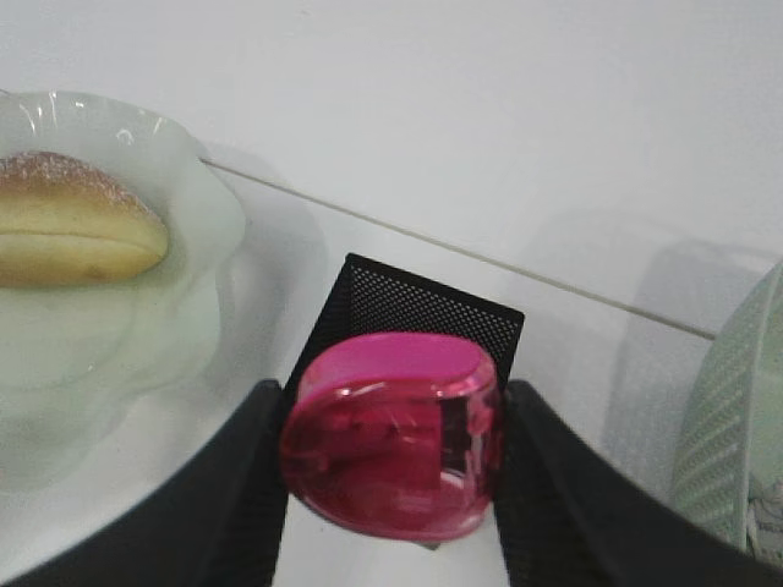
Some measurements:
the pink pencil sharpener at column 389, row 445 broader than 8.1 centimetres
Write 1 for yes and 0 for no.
0
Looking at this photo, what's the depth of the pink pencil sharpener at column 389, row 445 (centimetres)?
10.7
